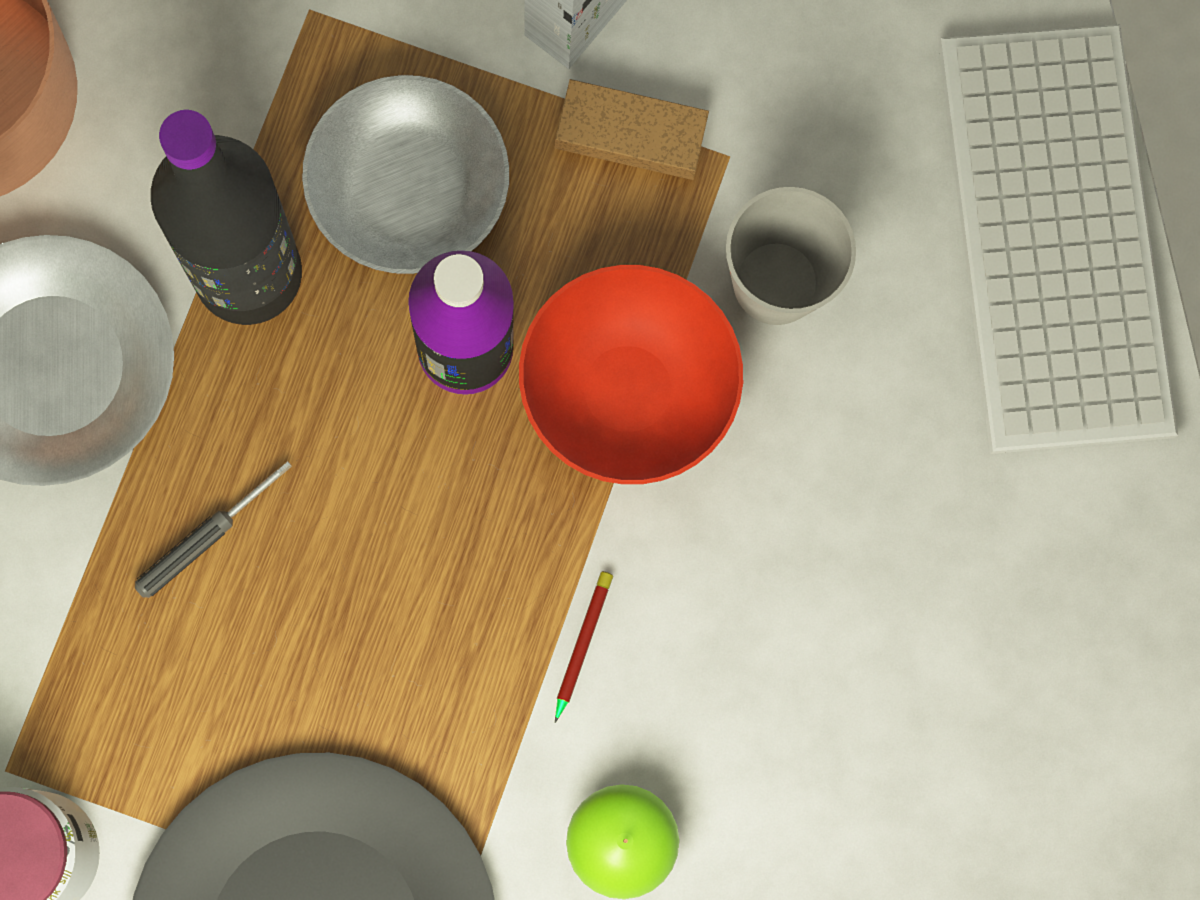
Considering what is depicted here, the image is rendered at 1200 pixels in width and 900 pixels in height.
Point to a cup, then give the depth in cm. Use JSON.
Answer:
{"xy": [789, 254], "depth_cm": 159.4}

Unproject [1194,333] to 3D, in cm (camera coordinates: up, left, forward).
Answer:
(12.2, -62.4, 238.4)

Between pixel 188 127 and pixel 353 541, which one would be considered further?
pixel 353 541

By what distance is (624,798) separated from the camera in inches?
57.78

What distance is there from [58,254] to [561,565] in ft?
1.334

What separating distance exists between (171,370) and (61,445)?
0.300 ft

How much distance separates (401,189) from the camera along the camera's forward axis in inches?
62.66

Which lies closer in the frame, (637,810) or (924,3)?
(637,810)

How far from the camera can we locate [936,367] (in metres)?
1.587

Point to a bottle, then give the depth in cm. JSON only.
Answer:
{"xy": [462, 321], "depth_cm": 141.9}

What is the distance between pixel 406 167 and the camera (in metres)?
1.595

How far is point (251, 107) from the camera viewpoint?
5.260ft

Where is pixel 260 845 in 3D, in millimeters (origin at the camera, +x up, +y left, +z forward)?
(-262, 225, 1506)

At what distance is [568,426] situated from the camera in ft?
5.106

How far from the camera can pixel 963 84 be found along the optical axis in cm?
160.8

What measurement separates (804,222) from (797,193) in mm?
40

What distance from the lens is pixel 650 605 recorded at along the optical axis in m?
1.550

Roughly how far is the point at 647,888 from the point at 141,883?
0.332 m

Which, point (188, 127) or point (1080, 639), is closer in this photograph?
point (188, 127)
